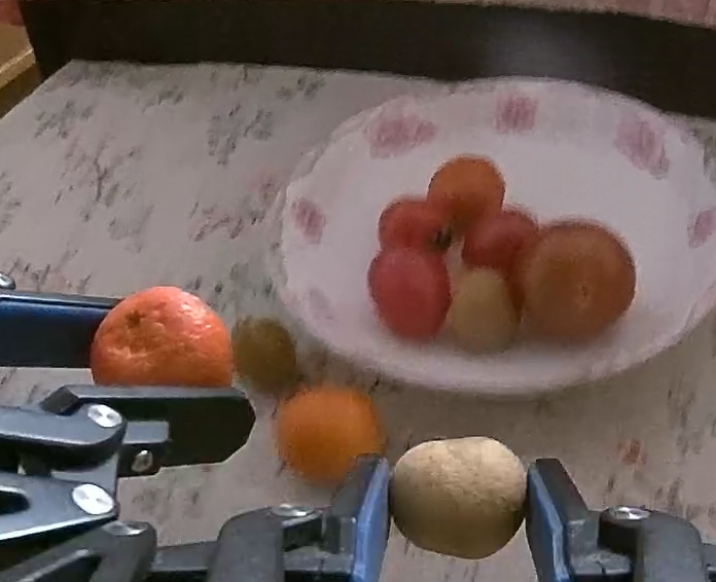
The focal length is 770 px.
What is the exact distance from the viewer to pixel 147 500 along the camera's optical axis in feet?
0.841

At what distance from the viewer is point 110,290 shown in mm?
337

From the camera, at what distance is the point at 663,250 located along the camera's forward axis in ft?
0.935

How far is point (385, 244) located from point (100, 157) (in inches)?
8.12

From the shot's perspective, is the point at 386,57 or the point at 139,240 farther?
the point at 386,57

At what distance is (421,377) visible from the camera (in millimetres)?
238

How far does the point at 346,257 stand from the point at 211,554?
0.744 feet

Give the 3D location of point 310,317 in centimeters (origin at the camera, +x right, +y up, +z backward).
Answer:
(-1.7, -0.9, -26.4)

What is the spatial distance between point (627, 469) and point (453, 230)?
0.115 meters

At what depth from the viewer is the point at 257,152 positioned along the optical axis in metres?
0.399

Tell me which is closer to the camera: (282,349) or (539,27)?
(282,349)

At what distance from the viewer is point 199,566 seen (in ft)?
0.293

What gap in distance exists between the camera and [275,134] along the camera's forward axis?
1.341 feet

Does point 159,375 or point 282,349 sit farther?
point 282,349

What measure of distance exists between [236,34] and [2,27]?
1.912 ft

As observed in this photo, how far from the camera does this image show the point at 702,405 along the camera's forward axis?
9.65 inches

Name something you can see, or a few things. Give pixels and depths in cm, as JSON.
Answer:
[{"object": "bowl", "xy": [693, 202], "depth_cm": 28.6}, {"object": "brown kiwi", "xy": [459, 497], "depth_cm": 13.2}, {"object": "mandarin", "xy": [160, 340], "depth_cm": 17.3}, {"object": "loose kiwi", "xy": [266, 353], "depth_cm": 27.4}]

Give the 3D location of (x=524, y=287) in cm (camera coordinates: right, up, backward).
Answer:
(5.6, 0.1, -25.5)
